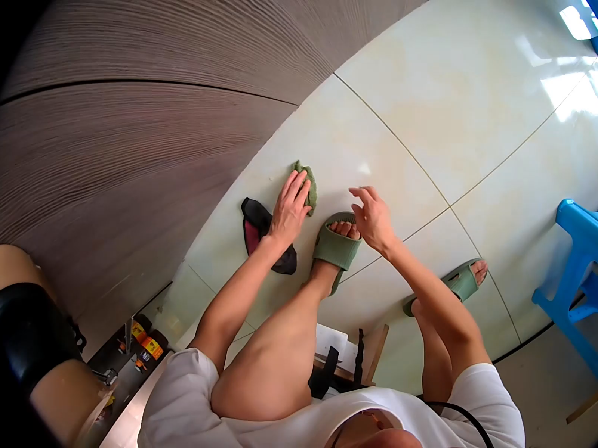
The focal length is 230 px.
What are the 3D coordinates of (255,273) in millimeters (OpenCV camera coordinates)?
(-82, 92, 417)

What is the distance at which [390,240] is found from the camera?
38.5cm

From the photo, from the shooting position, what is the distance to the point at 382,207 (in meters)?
0.396

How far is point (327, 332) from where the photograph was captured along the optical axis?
56.5cm

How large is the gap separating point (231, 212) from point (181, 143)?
0.453 m

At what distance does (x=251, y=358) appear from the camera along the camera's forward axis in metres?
0.221

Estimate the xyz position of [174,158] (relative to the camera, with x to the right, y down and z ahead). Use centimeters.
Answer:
(-13.2, -6.6, 20.7)

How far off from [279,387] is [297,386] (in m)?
0.034

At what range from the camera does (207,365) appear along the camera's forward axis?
0.219 m

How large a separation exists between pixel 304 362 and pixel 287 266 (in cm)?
36.1

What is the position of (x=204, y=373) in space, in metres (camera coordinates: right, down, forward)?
(-0.111, 0.166, 0.202)

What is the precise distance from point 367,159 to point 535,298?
2.432ft

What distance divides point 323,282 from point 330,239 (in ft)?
0.328

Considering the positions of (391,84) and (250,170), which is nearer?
(391,84)

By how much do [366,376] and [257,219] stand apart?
0.499 metres

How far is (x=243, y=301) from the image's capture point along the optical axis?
387mm

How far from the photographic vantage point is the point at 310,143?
49.1 centimetres

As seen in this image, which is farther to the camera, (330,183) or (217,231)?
(217,231)

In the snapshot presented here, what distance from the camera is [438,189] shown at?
44.0 centimetres

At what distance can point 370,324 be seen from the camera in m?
0.652

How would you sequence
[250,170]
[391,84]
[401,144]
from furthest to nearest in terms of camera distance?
1. [250,170]
2. [401,144]
3. [391,84]

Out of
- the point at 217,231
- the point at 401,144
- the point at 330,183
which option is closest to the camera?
the point at 401,144

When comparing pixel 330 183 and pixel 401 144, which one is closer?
pixel 401 144
